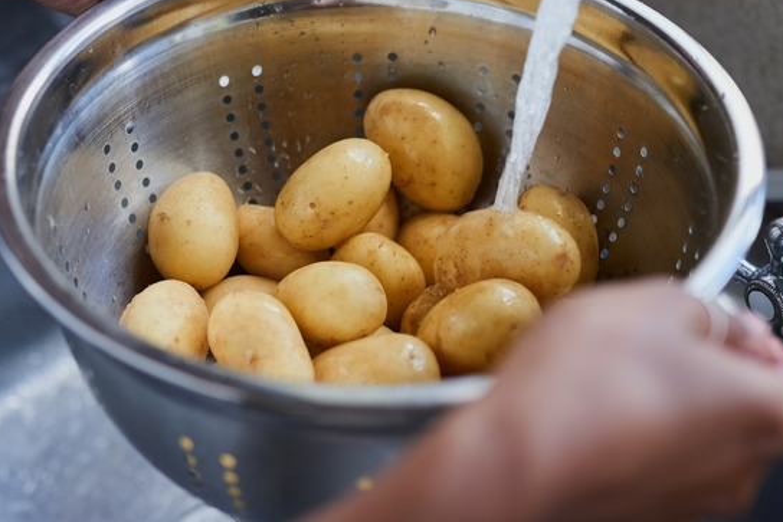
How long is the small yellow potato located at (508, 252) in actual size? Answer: About 60 millimetres.
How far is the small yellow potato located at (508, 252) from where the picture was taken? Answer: Looks like 691 millimetres.
